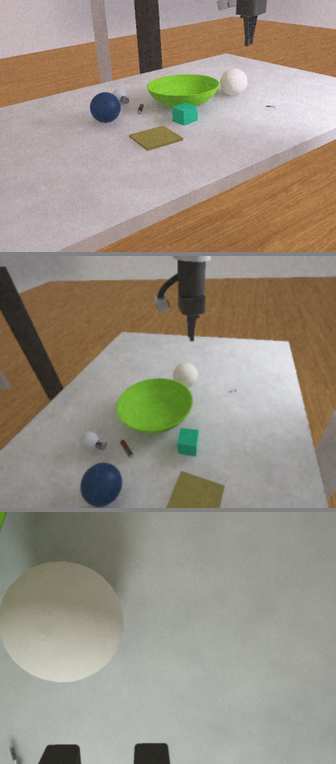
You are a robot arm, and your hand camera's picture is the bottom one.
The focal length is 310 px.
Prompt: Quick check: how far is the point at (82, 607) from the ball located at (61, 622)?
Response: 0.012 m.

Prompt: So how far away from us is the ball located at (61, 622) in this picture?
Response: 0.136 m.

Prompt: The point at (151, 568) — depth?
Response: 0.196 m.

